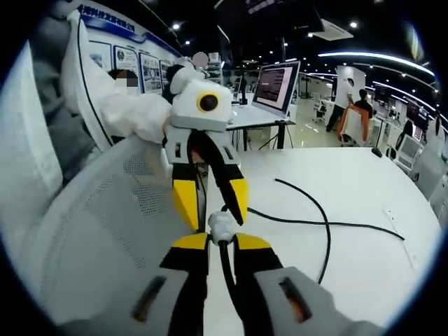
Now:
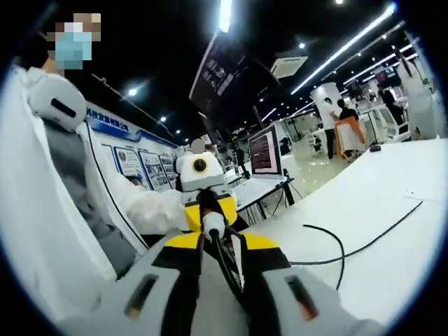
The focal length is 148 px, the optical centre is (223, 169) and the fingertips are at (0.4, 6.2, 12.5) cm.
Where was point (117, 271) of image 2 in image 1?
[62, 166]
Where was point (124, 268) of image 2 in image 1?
[70, 160]
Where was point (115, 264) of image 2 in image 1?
[61, 157]
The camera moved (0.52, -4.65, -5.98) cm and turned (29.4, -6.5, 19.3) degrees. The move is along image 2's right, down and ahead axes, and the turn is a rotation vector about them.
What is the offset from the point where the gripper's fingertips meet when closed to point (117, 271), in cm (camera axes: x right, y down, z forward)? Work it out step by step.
Same point in image 1: (62, 166)
Lens distortion: too large to triangulate
Depth ≈ 14.6 cm
Right of the camera ≈ -17.0 cm
Down from the camera ≈ 16.5 cm
From the fingertips = (right, down, depth) - fingertips = (-17.0, 16.5, 14.6) - (0.4, 6.2, 12.5) = (-17.4, 10.3, 2.1) cm
Between the fingers? no
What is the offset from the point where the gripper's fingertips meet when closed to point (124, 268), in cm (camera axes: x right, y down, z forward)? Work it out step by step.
Same point in image 1: (70, 160)
Lens distortion: too large to triangulate
Depth ≈ 16.5 cm
Right of the camera ≈ -16.9 cm
Down from the camera ≈ 16.9 cm
From the fingertips = (right, down, depth) - fingertips = (-16.9, 16.9, 16.5) - (0.4, 6.2, 12.5) = (-17.3, 10.7, 4.0) cm
Between the fingers? no
